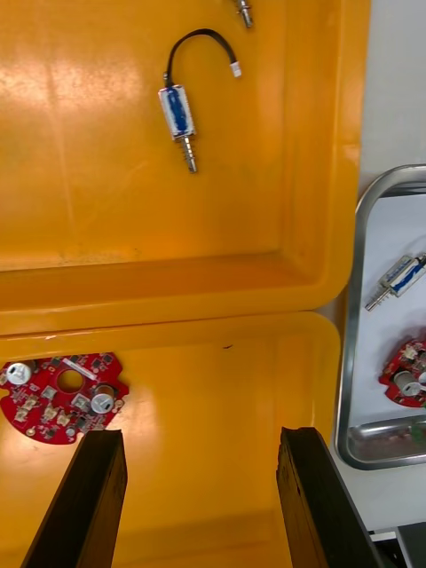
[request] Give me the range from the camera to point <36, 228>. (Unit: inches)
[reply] 9.4 inches.
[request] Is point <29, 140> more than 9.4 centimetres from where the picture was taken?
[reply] Yes.
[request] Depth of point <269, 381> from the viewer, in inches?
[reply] 11.8 inches.
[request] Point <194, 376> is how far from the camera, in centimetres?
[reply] 28.9 centimetres.
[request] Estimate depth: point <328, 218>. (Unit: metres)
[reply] 0.193 metres.
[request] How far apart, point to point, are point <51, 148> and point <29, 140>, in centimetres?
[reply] 1.4 centimetres.
